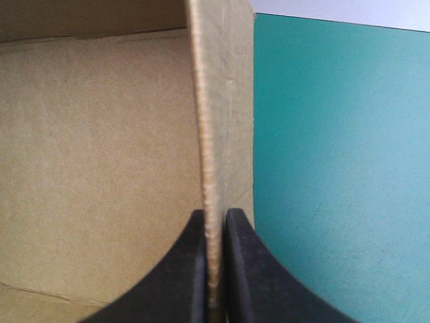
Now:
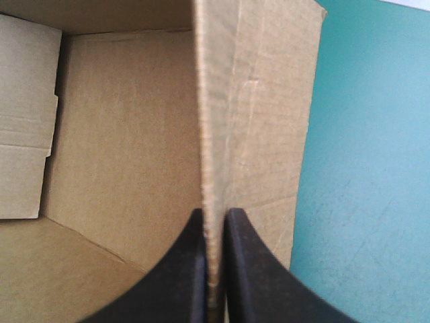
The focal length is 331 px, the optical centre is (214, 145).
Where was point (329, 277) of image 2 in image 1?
hidden
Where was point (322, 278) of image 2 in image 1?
hidden
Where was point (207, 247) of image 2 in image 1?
on the gripper
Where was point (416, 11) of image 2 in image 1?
[339, 27]
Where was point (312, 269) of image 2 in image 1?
hidden
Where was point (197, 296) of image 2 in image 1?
on the gripper
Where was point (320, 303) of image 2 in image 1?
on the gripper
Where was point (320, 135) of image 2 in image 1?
[257, 148]
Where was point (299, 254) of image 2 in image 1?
hidden
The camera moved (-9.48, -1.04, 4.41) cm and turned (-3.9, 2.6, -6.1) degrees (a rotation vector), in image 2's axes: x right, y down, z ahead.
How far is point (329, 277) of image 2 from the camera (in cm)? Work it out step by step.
Same point in image 1: hidden, so can't triangulate
Depth by eye ≈ 35.3 cm
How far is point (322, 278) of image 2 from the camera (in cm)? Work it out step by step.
Same point in image 1: hidden, so can't triangulate
Depth by eye ≈ 35.4 cm
